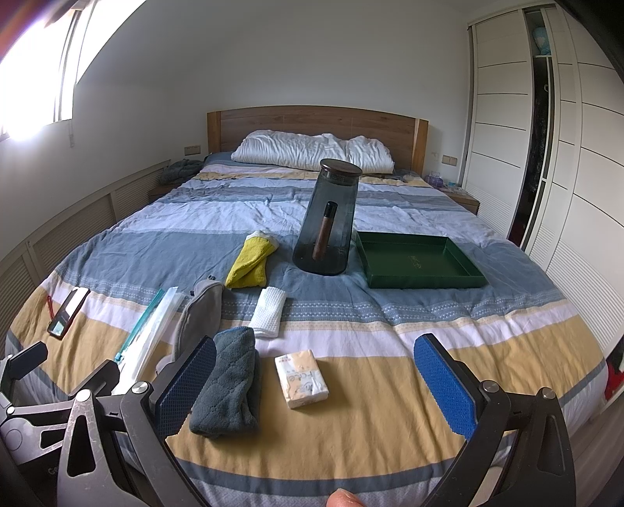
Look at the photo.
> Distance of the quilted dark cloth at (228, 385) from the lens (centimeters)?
The depth is 25.8cm.
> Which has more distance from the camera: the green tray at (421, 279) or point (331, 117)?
Point (331, 117) is the farther one.
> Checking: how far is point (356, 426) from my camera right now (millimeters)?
Depth: 251mm.
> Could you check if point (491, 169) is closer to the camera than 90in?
Yep.
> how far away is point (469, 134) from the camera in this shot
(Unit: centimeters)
167.3cm from the camera.
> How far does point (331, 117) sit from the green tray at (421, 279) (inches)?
It comes to 64.8in.
